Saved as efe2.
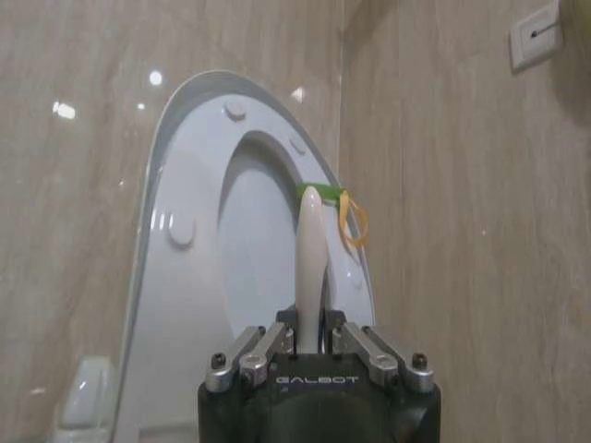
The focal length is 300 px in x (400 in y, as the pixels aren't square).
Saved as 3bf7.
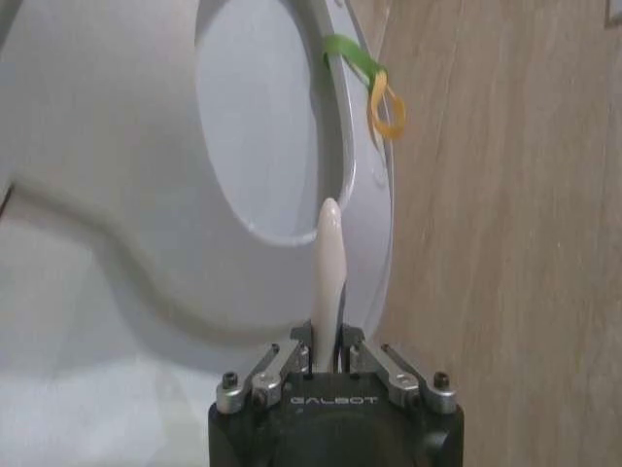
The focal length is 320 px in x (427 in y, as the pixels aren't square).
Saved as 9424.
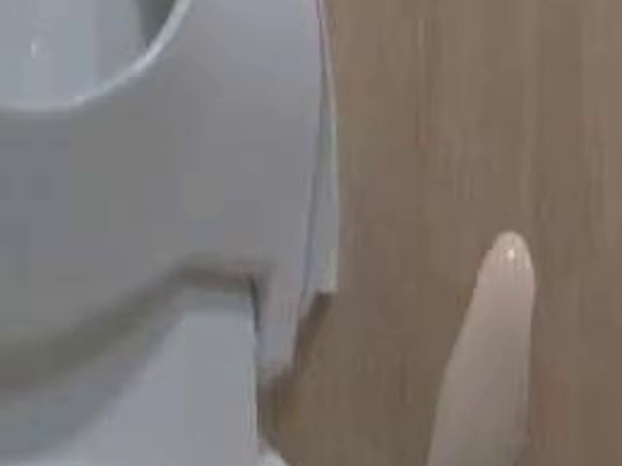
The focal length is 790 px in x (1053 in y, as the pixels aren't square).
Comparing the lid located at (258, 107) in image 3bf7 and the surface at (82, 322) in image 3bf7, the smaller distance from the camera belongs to the surface at (82, 322) in image 3bf7.
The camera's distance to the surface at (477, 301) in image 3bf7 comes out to 617mm.
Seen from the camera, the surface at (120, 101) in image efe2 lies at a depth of 693mm.
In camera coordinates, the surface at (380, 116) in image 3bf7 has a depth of 458mm.
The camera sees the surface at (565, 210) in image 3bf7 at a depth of 557mm.
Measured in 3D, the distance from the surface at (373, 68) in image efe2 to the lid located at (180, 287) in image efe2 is 960mm.
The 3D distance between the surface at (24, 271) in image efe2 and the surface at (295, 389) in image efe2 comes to 665mm.
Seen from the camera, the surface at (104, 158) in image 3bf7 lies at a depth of 223mm.
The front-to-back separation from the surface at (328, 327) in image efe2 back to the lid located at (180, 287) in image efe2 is 173mm.
